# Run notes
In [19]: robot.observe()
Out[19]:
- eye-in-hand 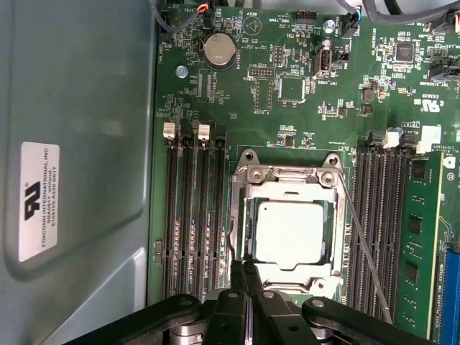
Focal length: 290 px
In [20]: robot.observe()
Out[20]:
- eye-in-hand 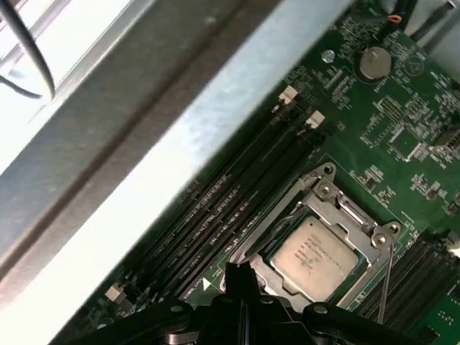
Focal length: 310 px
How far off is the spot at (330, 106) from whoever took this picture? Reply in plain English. I'd say 8 inches.
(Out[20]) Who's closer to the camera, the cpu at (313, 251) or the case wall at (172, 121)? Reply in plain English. I'd say the case wall.
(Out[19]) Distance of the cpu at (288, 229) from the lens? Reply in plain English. 7 inches or so.
